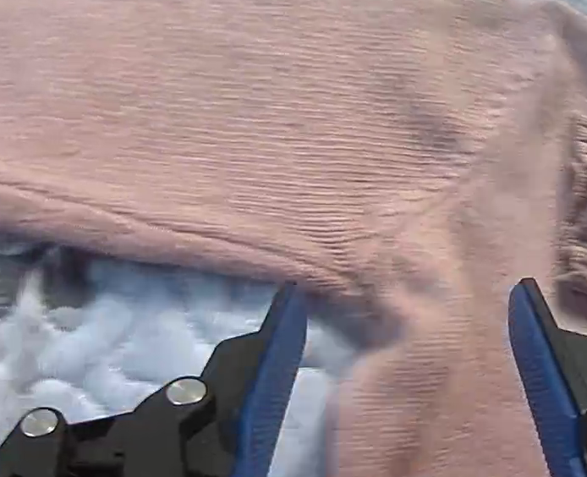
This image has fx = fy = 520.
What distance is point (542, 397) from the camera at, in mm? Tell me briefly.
84 millimetres, roughly.
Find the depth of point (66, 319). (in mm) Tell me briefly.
About 159 millimetres.
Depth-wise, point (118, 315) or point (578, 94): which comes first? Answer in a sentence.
The closer one is point (118, 315).
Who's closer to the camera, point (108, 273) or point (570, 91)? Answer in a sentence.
Point (108, 273) is closer.
